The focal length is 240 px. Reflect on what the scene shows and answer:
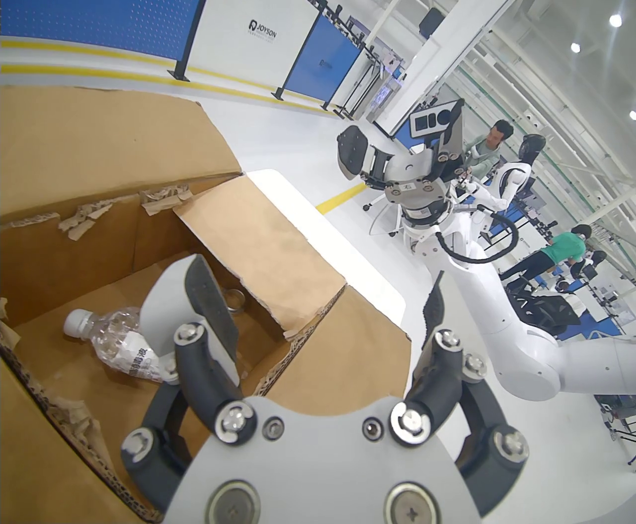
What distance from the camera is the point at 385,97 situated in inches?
224.58

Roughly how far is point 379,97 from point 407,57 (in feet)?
7.914

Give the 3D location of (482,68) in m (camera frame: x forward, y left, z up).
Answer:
(6.122, -4.354, 5.371)

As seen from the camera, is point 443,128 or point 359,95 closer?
point 443,128

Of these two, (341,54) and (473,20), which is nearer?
(341,54)

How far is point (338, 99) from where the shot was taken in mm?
4142

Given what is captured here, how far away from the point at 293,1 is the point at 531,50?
25.258 ft

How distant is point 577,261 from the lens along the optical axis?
10.878ft

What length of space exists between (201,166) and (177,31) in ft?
7.678

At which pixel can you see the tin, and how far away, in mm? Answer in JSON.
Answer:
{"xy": [233, 300], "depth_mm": 397}

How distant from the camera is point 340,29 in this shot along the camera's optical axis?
2.823 meters

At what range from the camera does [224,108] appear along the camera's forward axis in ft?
6.963

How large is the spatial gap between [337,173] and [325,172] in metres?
0.233

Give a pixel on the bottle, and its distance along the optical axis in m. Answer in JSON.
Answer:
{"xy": [112, 342], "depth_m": 0.241}

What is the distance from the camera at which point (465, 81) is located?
6.506 m

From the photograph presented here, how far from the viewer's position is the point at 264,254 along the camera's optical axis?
31.4cm

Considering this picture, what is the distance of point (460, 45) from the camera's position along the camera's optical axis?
5015 mm

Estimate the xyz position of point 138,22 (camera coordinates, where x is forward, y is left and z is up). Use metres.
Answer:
(1.438, 1.271, 1.636)

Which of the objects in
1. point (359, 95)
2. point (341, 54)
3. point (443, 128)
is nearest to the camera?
point (443, 128)
